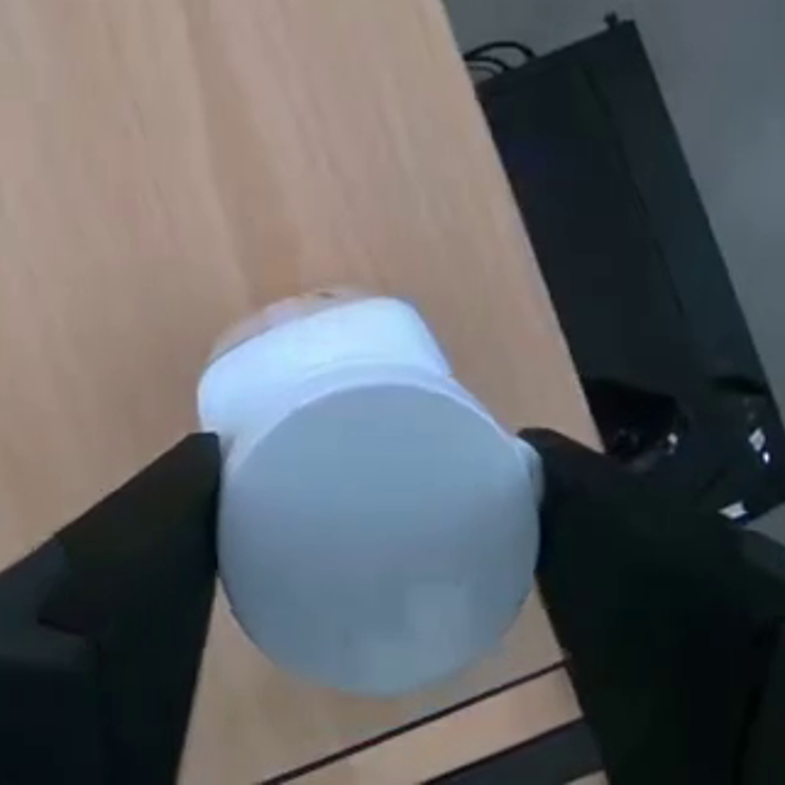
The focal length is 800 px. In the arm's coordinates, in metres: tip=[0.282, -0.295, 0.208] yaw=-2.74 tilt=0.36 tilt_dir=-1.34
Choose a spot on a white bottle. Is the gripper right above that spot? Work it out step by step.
White bottle: at (372, 480)
Where the gripper would land: (371, 485)
Gap right in the image ≈ -0.003 m
Gap up in the image ≈ 0.003 m
Image right, in the arm's axes = (cos(yaw), sin(yaw)) = (cos(-2.74), sin(-2.74)) = (-0.920, -0.391)
Image up, in the arm's axes = (-sin(yaw), cos(yaw)) = (0.391, -0.920)
Move = gap right × image right + gap up × image up = -0.003 × (-0.920, -0.391) + 0.003 × (0.391, -0.920) = (0.004, -0.002) m
Goal = tip + move = (0.282, -0.295) + (0.004, -0.002) = (0.286, -0.297) m
Distance to move = √(0.004² + (-0.002)²) = 0.004 m
Lined up (within 0.02 m)? 0.004 < 0.02, so yes
